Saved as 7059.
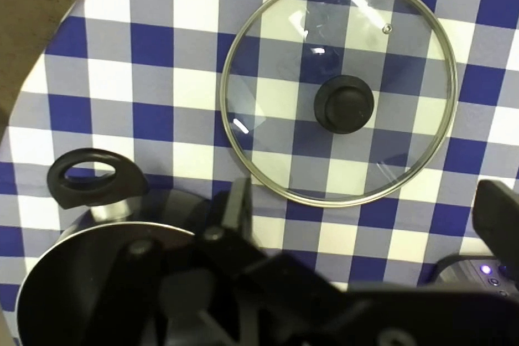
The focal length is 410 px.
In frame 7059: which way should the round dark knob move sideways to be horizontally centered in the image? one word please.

left

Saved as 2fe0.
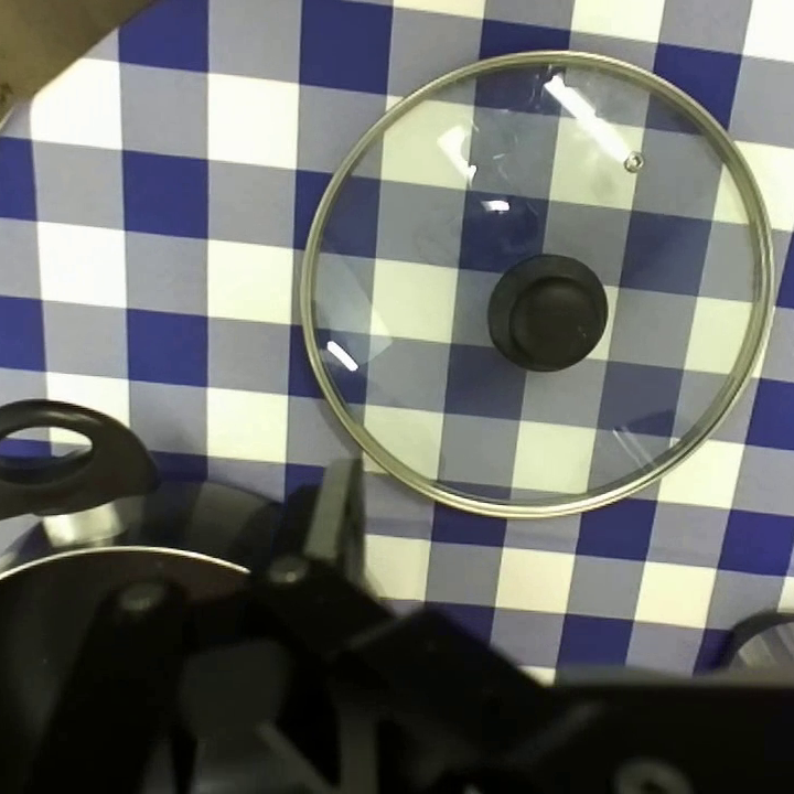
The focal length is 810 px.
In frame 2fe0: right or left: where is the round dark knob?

right

